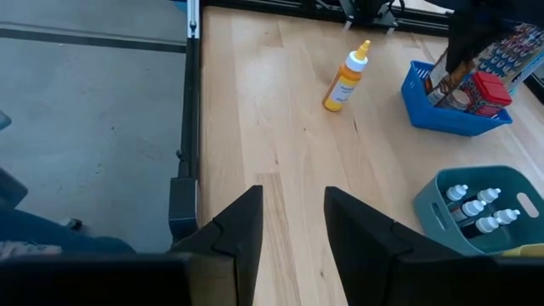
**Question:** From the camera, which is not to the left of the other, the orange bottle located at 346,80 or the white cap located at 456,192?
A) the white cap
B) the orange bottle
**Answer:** A)

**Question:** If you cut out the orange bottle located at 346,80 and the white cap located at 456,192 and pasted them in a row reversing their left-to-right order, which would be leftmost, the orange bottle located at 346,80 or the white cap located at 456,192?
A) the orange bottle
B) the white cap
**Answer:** B)

